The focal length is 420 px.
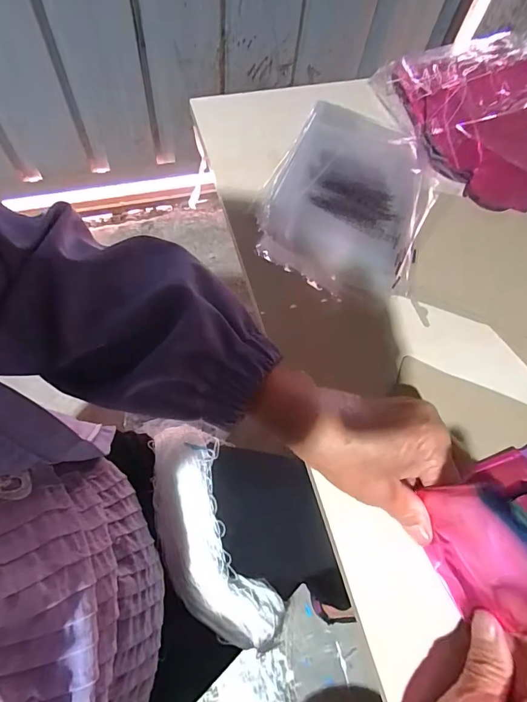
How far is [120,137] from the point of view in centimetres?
128.8

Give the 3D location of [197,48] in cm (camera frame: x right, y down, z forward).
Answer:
(-17.0, -78.4, 107.8)

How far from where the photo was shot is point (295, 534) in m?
0.454

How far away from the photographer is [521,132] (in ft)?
1.362

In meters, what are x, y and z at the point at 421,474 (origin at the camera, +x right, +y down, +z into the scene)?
(0.093, 0.072, 0.243)

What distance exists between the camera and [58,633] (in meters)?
0.239

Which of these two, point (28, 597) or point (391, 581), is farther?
point (391, 581)

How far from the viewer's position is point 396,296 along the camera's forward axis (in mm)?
354

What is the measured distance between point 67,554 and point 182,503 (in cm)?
18.4

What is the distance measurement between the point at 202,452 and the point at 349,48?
4.433 ft

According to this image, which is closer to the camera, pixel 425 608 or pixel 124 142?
pixel 425 608

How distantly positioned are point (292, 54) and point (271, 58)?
7.2 centimetres

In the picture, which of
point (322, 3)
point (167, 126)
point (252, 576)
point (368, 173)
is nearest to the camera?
point (368, 173)

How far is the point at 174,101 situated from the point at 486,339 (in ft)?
4.016

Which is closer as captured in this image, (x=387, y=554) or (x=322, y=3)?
(x=387, y=554)

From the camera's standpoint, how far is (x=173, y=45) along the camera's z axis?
1098 millimetres

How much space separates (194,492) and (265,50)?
1.185 m

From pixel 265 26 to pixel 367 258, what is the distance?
1.042 m

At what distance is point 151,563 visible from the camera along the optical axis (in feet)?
1.255

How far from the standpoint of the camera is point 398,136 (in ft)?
1.425

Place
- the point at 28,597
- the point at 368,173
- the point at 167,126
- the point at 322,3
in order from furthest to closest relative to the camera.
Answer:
the point at 167,126 > the point at 322,3 > the point at 368,173 > the point at 28,597

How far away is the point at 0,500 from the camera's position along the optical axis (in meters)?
0.240

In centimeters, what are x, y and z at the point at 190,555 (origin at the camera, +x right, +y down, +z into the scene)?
(-7.6, 21.1, 43.0)
